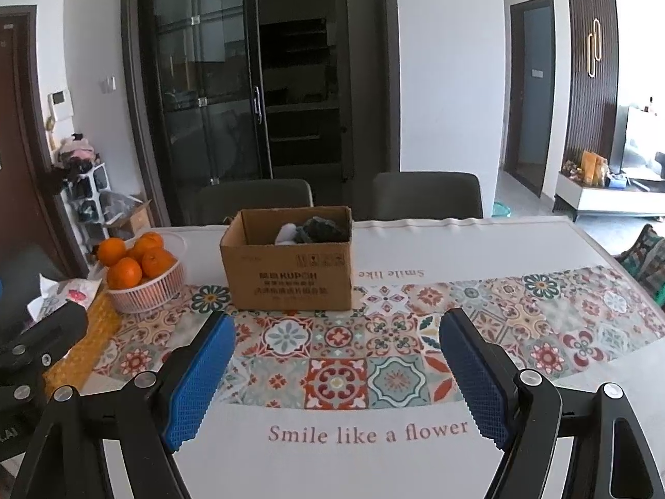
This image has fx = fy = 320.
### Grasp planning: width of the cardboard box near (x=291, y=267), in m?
0.228

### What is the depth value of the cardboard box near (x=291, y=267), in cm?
54.1

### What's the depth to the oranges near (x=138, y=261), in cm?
60.3

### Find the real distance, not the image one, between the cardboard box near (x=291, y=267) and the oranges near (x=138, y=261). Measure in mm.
365

